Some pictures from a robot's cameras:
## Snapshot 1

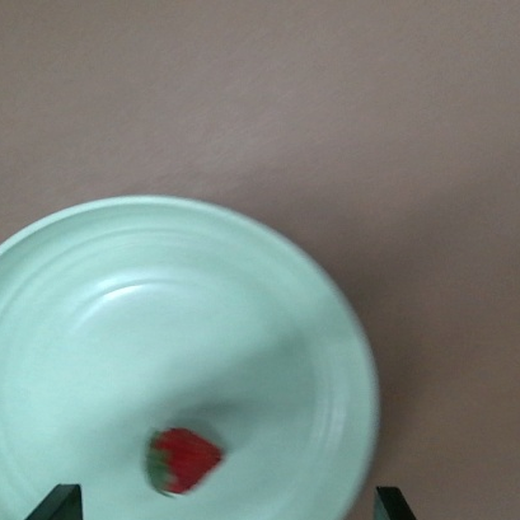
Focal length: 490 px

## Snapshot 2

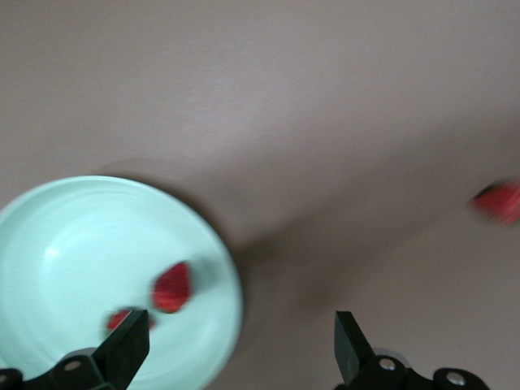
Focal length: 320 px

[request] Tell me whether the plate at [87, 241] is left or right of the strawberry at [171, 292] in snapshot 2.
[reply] Left.
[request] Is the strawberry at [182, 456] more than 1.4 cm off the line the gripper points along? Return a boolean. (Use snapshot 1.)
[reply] True
